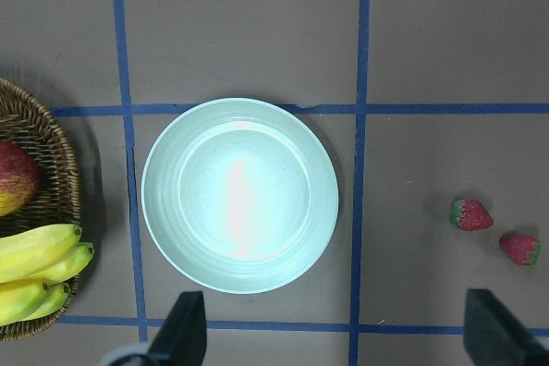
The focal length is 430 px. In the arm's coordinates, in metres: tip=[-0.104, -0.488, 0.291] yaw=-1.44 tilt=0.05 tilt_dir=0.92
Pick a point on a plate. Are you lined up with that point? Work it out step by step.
Plate: at (241, 193)
Going straight down, the gripper lands at: (331, 187)
Offset right in the picture ≈ -0.091 m
Offset up in the picture ≈ -0.008 m
Picture right, in the arm's axes = (cos(yaw), sin(yaw)) = (cos(-1.44), sin(-1.44)) = (0.130, -0.991)
Picture up, in the arm's axes = (-sin(yaw), cos(yaw)) = (0.991, 0.130)
Move = offset right × picture right + offset up × picture up = -0.091 × (0.130, -0.991) + (-0.008) × (0.991, 0.130) = (-0.020, 0.089) m
Goal = tip + move = (-0.104, -0.488) + (-0.020, 0.089) = (-0.124, -0.399) m
Length of the move = √((-0.020)² + 0.089²) = 0.091 m
Lined up (within 0.02 m)? 0.091 ≥ 0.02, so no
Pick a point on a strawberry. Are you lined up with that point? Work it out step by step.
Strawberry: at (469, 214)
Going straight down, the gripper lands at: (331, 187)
Offset right in the picture ≈ 0.132 m
Offset up in the picture ≈ -0.027 m
Picture right, in the arm's axes = (cos(yaw), sin(yaw)) = (cos(-1.44), sin(-1.44)) = (0.130, -0.991)
Picture up, in the arm's axes = (-sin(yaw), cos(yaw)) = (0.991, 0.130)
Move = offset right × picture right + offset up × picture up = 0.132 × (0.130, -0.991) + (-0.027) × (0.991, 0.130) = (-0.010, -0.134) m
Goal = tip + move = (-0.104, -0.488) + (-0.010, -0.134) = (-0.114, -0.622) m
Length of the move = √((-0.010)² + (-0.134)²) = 0.134 m
Lined up (within 0.02 m)? 0.134 ≥ 0.02, so no
